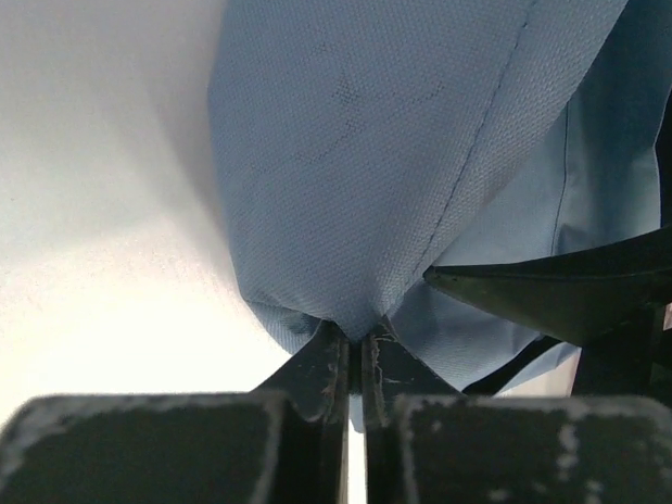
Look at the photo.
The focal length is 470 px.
Does the spot at pixel (651, 20) fall at a range of less than 400 mm from the camera?
Yep.

From where this photo was taken, how far away is the spot at pixel (337, 240)? In millimetres, please.
Approx. 116 mm.

Looking at this photo, what's the depth of the spot at pixel (119, 376)? In millimetres, please.
Approx. 161 mm.

Quick one: depth of the spot at pixel (276, 246)? In millimetres, please.
Approx. 127 mm.

For this image, is the camera closer to the spot at pixel (458, 310) or not, when compared with the spot at pixel (464, 127)?
Nope.

